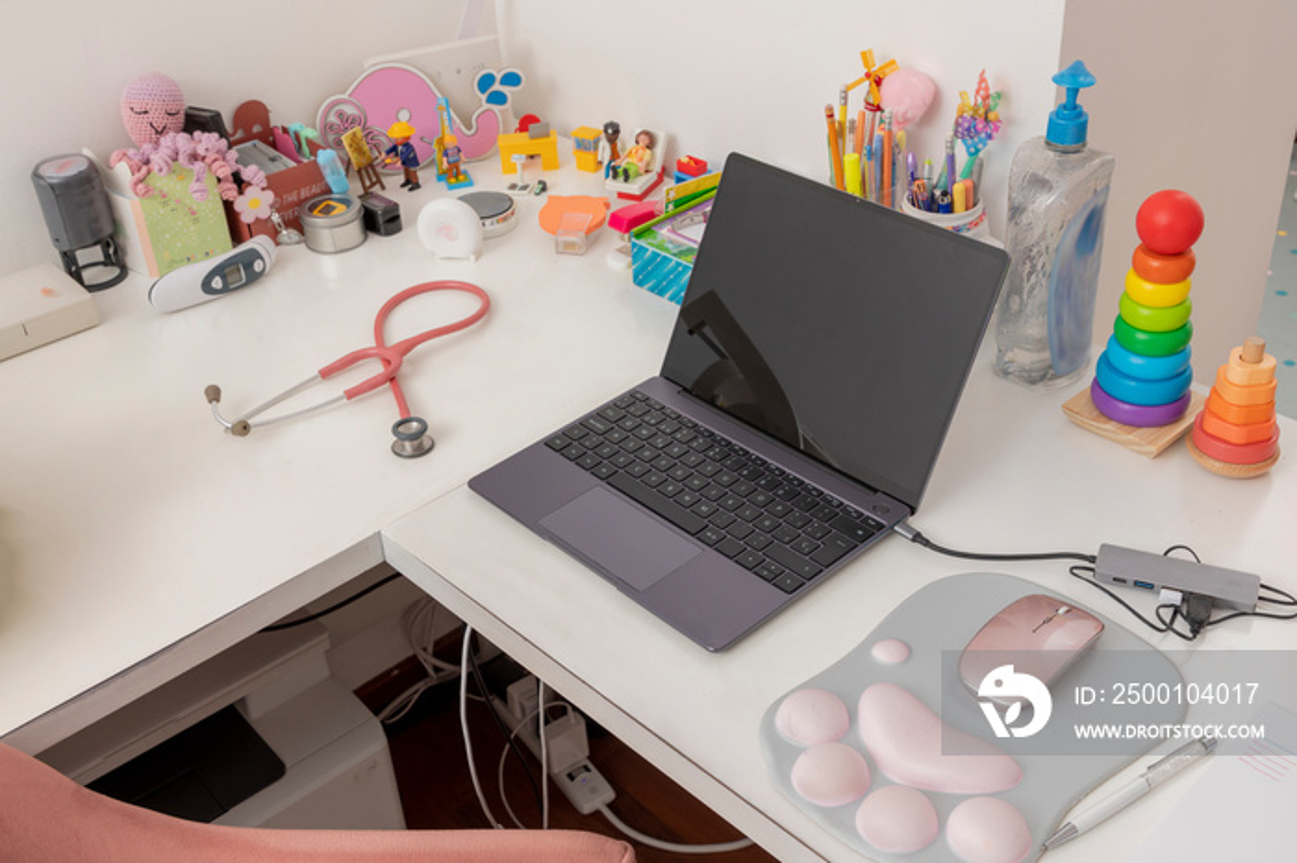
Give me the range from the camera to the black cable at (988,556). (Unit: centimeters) 135.1 cm
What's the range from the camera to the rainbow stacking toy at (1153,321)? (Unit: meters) 1.447 m
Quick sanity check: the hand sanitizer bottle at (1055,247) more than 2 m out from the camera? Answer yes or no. no
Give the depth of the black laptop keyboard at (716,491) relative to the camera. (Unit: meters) 1.420 m
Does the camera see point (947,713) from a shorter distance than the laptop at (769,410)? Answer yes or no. yes
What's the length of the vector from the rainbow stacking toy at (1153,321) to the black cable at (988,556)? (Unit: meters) 0.253 m
